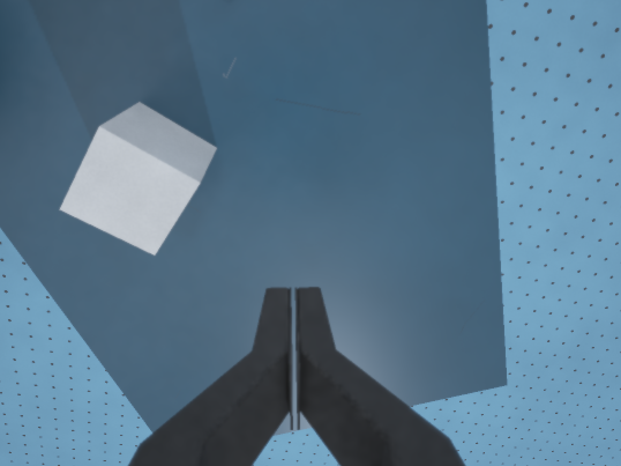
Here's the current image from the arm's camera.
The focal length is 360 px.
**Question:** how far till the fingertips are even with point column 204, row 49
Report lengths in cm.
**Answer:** Roughly 6.0 centimeters

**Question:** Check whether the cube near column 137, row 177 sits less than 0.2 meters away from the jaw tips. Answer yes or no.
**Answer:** Yes

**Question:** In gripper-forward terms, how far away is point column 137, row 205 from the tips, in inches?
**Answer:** Roughly 1.0 inches

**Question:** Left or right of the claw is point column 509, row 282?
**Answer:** Right

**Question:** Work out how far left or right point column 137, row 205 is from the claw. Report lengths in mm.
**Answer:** Left 52 millimeters

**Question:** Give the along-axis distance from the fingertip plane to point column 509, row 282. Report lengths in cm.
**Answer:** Roughly 6.8 centimeters

